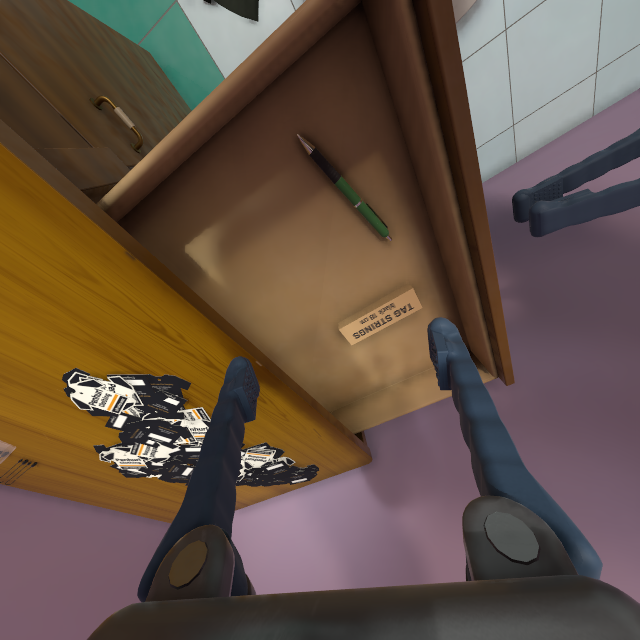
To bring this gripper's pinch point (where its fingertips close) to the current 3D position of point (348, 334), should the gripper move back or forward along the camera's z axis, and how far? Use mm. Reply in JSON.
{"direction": "forward", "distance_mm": 169}

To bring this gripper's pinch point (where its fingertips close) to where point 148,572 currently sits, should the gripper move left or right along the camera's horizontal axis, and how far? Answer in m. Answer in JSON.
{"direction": "left", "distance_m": 0.058}

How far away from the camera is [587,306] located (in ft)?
1.35

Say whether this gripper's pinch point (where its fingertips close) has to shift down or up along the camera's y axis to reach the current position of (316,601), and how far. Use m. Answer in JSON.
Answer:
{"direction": "down", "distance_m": 0.023}

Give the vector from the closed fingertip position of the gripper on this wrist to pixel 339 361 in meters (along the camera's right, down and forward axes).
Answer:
(0.019, 0.042, 0.223)

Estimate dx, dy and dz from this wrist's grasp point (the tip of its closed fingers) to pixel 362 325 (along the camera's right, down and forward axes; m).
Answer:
(0.047, -0.019, 0.162)

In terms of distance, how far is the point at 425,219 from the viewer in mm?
272

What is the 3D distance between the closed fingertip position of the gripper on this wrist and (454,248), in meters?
0.18

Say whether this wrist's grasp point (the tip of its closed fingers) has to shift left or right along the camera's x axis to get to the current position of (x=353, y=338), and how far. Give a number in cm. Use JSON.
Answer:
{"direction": "right", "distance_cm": 3.6}

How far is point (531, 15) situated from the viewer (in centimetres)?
63.1

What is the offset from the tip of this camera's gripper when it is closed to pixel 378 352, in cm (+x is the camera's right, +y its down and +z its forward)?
(8.3, 2.7, 21.9)

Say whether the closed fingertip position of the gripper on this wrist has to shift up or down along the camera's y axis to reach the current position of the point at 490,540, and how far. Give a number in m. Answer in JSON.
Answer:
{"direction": "down", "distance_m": 0.020}

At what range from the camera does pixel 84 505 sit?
0.43m

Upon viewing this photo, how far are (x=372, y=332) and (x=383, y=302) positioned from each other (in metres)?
0.05

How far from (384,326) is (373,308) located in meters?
0.04

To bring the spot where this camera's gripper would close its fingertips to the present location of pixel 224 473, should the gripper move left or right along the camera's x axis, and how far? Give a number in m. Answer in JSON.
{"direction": "left", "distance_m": 0.051}

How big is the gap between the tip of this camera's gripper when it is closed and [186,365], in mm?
170

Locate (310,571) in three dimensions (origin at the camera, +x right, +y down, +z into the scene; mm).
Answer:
(-15, 389, 370)

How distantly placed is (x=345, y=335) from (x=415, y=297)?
10.7cm

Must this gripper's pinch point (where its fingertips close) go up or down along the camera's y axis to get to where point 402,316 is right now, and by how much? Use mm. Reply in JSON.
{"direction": "up", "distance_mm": 32}
